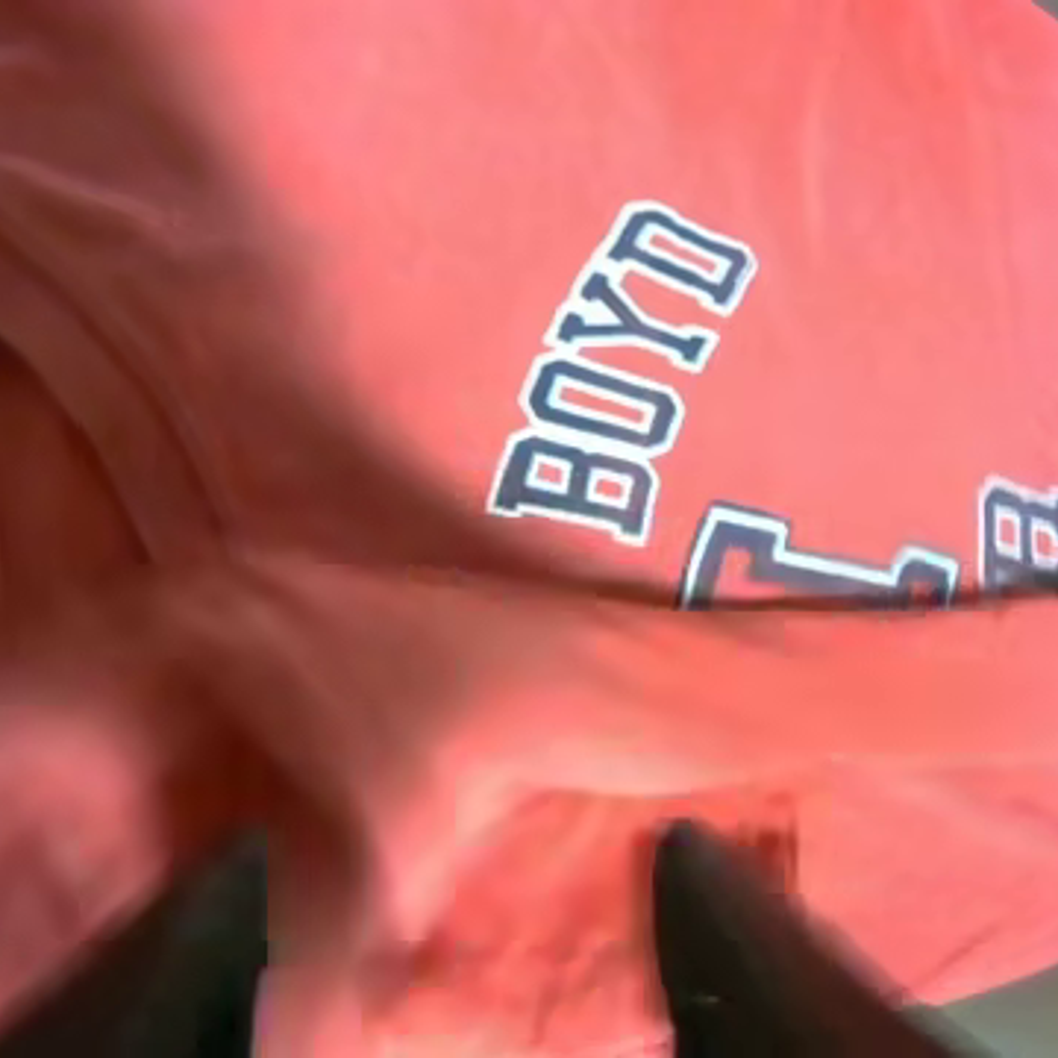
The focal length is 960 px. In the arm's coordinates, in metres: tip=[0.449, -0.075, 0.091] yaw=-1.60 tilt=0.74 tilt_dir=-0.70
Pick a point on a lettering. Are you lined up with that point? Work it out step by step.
Lettering: at (606, 401)
Spot straight below the gripper: (204, 753)
Offset right in the image ≈ 0.097 m
Offset up in the image ≈ 0.080 m
Image right, in the arm's axes = (cos(yaw), sin(yaw)) = (cos(-1.60), sin(-1.60)) = (-0.029, -1.000)
Image up, in the arm's axes = (-sin(yaw), cos(yaw)) = (1.000, -0.029)
Move = offset right × image right + offset up × image up = 0.097 × (-0.029, -1.000) + 0.080 × (1.000, -0.029) = (0.077, -0.099) m
Target = tip + move = (0.449, -0.075) + (0.077, -0.099) = (0.526, -0.174) m
Distance to move = √(0.077² + (-0.099)²) = 0.125 m
Lined up (within 0.02 m)? 0.125 ≥ 0.02, so no
